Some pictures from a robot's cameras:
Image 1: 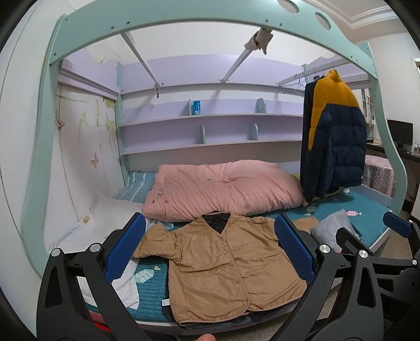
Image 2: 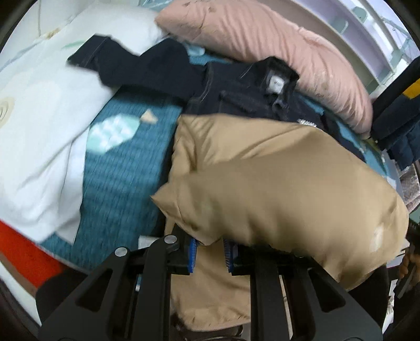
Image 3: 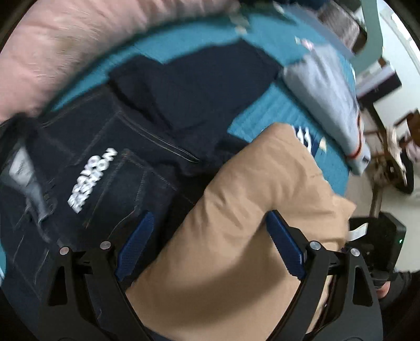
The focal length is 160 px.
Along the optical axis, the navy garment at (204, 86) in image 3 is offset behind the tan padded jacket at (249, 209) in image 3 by 11 centimeters.
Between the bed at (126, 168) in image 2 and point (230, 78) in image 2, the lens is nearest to the bed at (126, 168) in image 2.
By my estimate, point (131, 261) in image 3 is 7 centimeters from the camera.
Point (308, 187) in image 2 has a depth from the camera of 6 centimeters.
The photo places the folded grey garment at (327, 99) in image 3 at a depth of 23 centimeters.
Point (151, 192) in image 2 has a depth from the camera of 19 centimeters.
